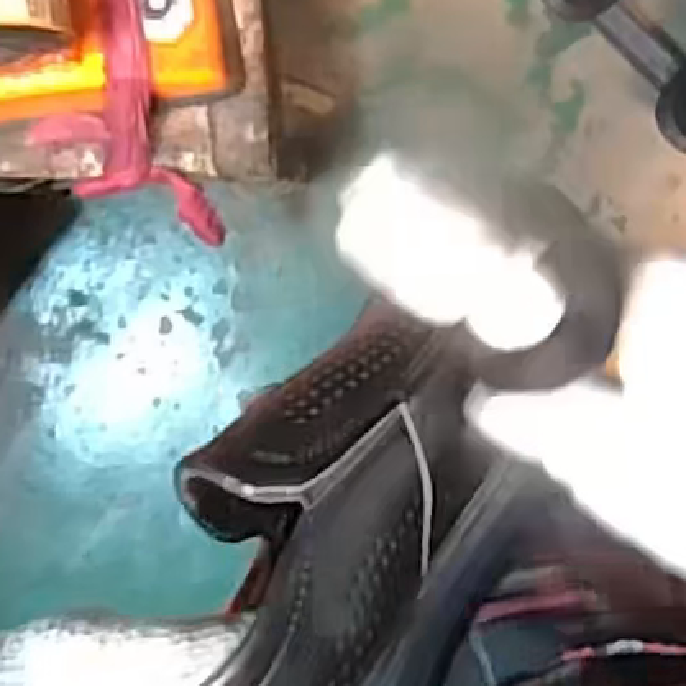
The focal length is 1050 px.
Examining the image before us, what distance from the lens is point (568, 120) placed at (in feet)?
4.08

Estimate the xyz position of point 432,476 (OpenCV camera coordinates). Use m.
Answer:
(0.027, 0.039, 0.316)

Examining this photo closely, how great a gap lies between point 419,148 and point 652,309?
3.079ft

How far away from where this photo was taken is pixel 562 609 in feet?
1.11

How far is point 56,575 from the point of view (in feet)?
4.14

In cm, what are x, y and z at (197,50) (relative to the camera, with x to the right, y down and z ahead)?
(-11.7, -24.2, 87.7)

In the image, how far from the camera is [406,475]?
0.31 meters

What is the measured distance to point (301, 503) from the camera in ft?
0.94

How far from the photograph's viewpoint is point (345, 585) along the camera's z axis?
291 mm

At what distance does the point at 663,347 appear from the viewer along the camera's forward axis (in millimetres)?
280

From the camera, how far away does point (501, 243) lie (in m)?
0.26

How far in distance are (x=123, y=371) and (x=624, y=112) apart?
65.9cm

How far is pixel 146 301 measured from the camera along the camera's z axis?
1.24 metres

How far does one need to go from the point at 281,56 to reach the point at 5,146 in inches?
15.53

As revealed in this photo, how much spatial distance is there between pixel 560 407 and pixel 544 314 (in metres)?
0.04

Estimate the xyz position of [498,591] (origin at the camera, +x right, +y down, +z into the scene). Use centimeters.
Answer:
(5.3, 8.2, 35.8)
